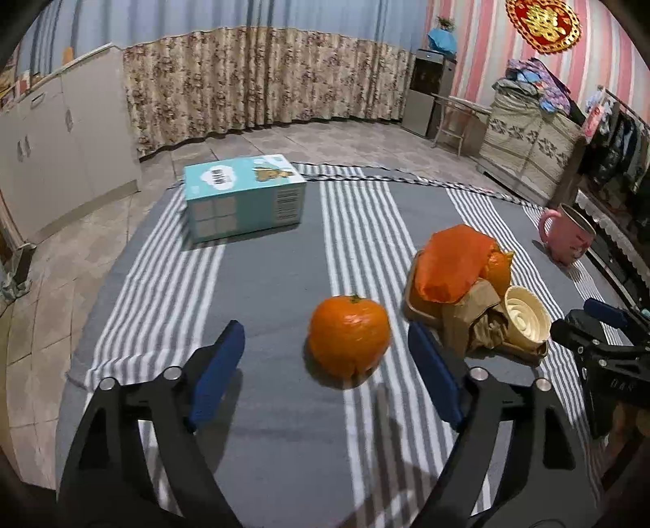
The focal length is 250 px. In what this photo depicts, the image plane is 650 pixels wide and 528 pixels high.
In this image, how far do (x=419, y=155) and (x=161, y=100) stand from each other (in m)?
2.107

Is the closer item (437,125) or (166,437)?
(166,437)

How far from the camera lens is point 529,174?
4.729 feet

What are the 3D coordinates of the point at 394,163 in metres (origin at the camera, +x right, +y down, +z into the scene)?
(0.489, -0.668, 1.641)

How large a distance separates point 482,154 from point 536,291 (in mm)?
2184

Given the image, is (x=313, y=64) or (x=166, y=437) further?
(x=313, y=64)

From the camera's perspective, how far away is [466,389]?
0.208ft

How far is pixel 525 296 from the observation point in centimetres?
17.7

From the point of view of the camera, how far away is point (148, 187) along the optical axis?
3.918 feet

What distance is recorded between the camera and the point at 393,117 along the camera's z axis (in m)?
2.536

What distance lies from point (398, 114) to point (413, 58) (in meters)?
0.748

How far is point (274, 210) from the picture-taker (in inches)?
8.65

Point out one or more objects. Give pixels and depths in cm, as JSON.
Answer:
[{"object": "orange fruit", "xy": [348, 335], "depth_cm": 11.9}]

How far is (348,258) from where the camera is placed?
21.3 centimetres

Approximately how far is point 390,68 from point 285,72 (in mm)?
1187

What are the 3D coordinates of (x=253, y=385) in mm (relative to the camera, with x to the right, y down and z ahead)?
(-41, 73, 127)

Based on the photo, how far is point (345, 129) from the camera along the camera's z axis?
2.146 m

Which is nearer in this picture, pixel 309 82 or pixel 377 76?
pixel 309 82
